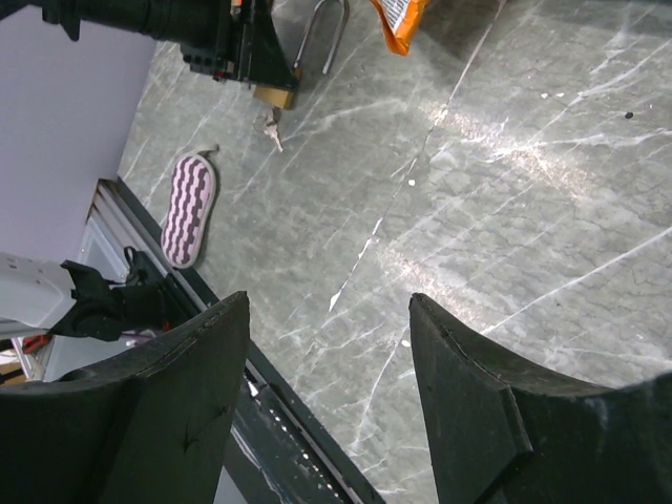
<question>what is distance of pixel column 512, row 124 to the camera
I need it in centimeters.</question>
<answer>Pixel column 512, row 124 sits about 31.6 centimeters away.</answer>
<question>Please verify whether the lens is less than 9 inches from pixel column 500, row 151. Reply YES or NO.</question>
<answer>NO.</answer>
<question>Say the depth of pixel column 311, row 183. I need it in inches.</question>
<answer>17.2 inches or so.</answer>
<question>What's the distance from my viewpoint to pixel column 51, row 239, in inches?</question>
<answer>About 29.1 inches from the camera.</answer>
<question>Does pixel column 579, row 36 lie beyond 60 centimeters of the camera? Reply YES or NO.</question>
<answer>NO.</answer>
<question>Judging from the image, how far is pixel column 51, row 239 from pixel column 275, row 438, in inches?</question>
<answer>22.8 inches</answer>
